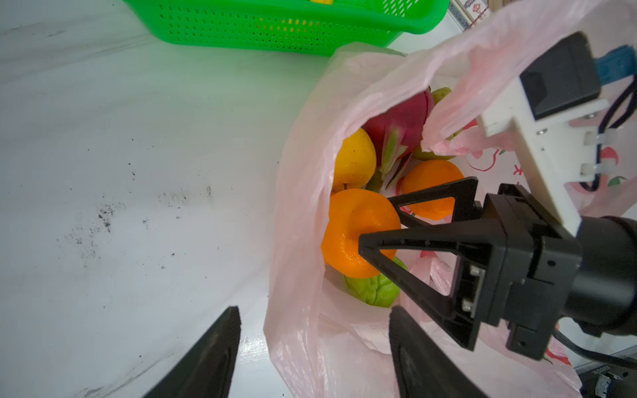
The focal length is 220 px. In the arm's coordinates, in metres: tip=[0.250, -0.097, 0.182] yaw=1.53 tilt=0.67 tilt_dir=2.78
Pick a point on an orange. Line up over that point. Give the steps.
Orange: at (347, 241)
Where the gripper would land: (276, 266)
Error right in the image: about 0.047 m
Error up in the image: about 0.029 m
Image right, in the arm's axes = (cos(yaw), sin(yaw)) = (cos(1.53), sin(1.53)) = (0.041, 0.999)
Image up, in the arm's axes = (-sin(yaw), cos(yaw)) = (-0.999, 0.041)
Move = error right * image right + error up * image up = 0.047 * (0.041, 0.999) + 0.029 * (-0.999, 0.041) = (-0.027, 0.048) m
New position = tip + move = (0.250, -0.097) + (-0.027, 0.048) = (0.223, -0.049) m
Distance to move = sqrt((-0.027)^2 + 0.048^2) = 0.055 m
Lined up before the move (within 0.02 m)? 0.055 >= 0.02, so no
